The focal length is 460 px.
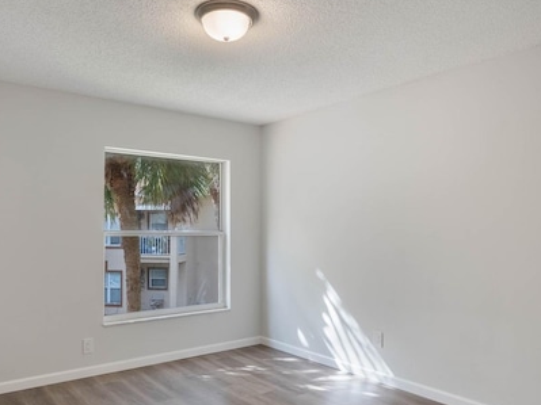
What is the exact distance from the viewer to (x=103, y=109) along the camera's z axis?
426 centimetres

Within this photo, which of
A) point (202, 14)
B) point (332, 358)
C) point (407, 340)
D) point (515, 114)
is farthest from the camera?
point (332, 358)

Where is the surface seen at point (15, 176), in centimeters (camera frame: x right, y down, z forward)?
(-207, -20, 378)

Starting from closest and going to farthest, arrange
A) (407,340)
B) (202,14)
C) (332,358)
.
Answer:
(202,14) < (407,340) < (332,358)

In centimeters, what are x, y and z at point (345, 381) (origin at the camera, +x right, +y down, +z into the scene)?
(65, 156, 391)

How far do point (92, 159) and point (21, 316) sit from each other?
1461mm

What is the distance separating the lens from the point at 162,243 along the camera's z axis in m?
4.68

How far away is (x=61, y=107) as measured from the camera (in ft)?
13.2

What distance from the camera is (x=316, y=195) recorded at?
15.1ft

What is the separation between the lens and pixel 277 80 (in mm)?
3710

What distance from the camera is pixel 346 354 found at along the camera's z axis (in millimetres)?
4201

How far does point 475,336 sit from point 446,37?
205 centimetres

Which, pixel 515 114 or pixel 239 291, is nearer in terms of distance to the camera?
pixel 515 114

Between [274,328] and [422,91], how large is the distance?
2.91m

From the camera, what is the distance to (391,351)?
379 centimetres

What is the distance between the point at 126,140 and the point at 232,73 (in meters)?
1.40

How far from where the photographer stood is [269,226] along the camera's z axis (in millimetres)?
5200

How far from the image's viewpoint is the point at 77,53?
10.5 ft

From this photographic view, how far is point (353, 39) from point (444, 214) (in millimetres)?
1473

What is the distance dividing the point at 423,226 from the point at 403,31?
1.51 meters

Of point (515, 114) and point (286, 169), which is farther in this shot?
point (286, 169)

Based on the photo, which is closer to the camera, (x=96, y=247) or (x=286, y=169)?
(x=96, y=247)

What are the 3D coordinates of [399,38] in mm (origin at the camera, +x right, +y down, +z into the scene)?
(808, -1023, 2925)
